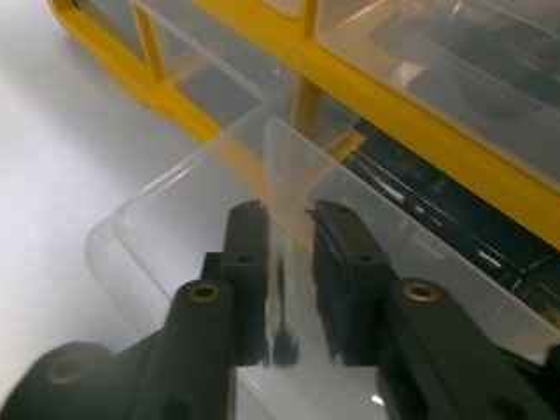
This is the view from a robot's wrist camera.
Between the surface at column 350, row 179 and the drawer at column 174, row 202, the distance is 14.0 cm.
The camera's distance to the drawer at column 174, row 202 comes out to 23.1 cm.
Looking through the camera, the surface at column 350, row 179 is about 12.2 cm away.
